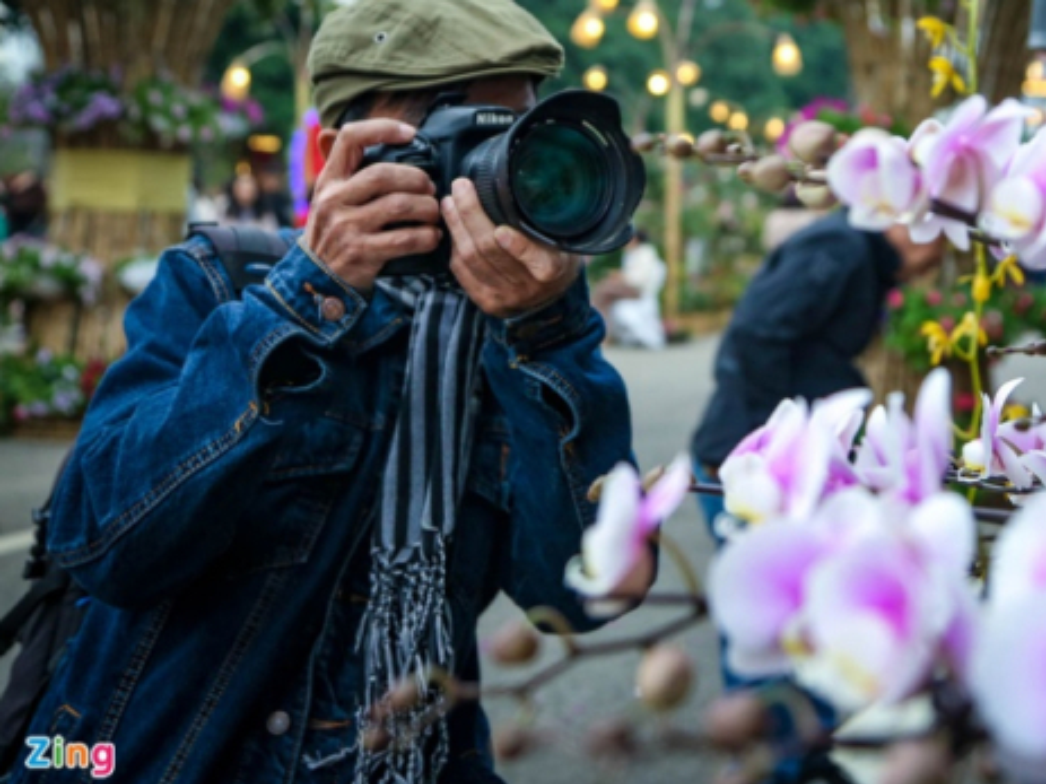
Depth check: which is nearer the camera, the spot at pixel column 1010, row 471 or the black camera at column 529, row 170? Answer: the spot at pixel column 1010, row 471
Depth check: which is nearer the camera, the pink orchid flower at column 848, row 595 or the spot at pixel column 590, row 147? Answer: the pink orchid flower at column 848, row 595
Depth check: which is nearer the camera, the spot at pixel column 873, row 654 or the lens hood? Answer: the spot at pixel column 873, row 654
Please tell me the depth of the camera lens as seen from the camera. Give it in m. Answer: 1.35 m
What's the as-the-crow-flies distance from the lens hood at column 593, row 179 to the black camera at column 529, row 170? Give it in m. Answer: 0.04 m
Depth of the spot at pixel column 306, row 523 from the viewer? Give it in m. Answer: 1.44 m
how far the camera lens at column 561, row 179 from the pink orchid flower at column 848, row 595
Give it in m. Answer: 0.62 m
